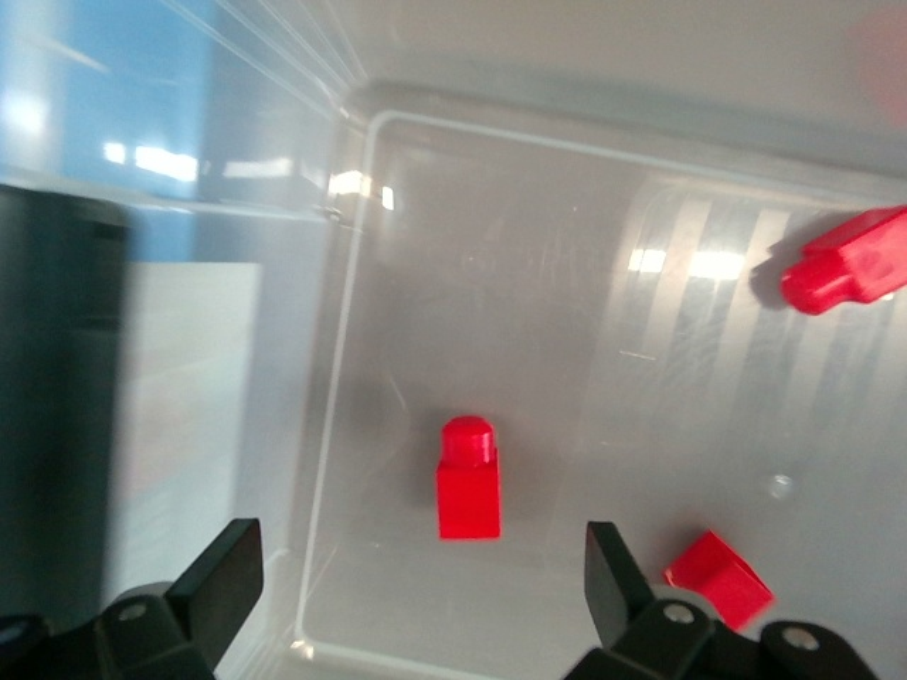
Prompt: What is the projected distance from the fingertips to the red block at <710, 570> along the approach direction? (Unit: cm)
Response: 11.3

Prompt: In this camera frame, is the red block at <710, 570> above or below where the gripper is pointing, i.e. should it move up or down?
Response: down

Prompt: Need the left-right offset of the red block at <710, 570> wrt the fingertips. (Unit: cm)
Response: 14.1 to the right

